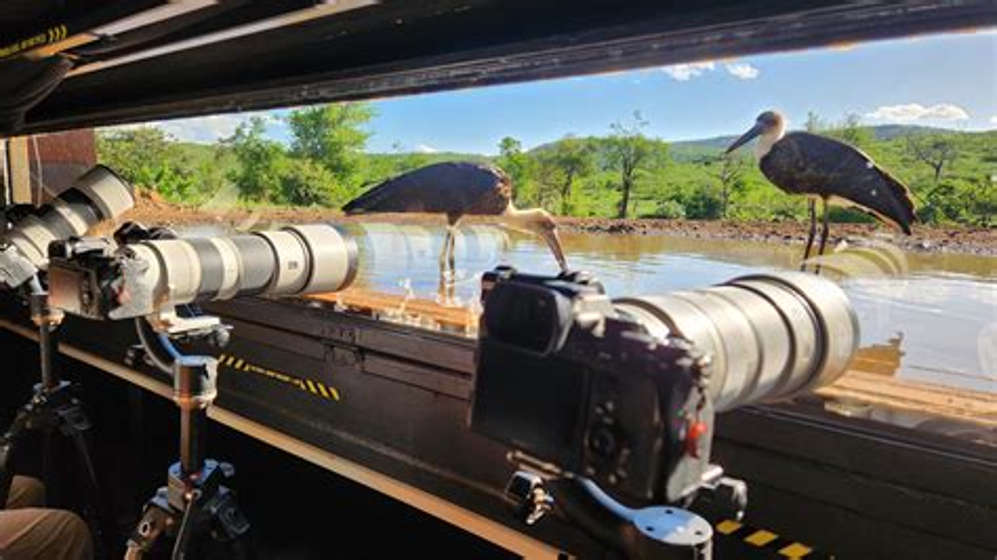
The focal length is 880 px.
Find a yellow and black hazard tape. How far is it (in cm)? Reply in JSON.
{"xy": [282, 377], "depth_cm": 134.2}
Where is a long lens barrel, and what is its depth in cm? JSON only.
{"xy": [760, 333], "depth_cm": 61.3}
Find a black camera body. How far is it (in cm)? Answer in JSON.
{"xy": [589, 388], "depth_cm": 53.3}
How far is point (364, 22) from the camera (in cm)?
105.2
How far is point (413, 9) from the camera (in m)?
1.00
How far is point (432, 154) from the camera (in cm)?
115.4
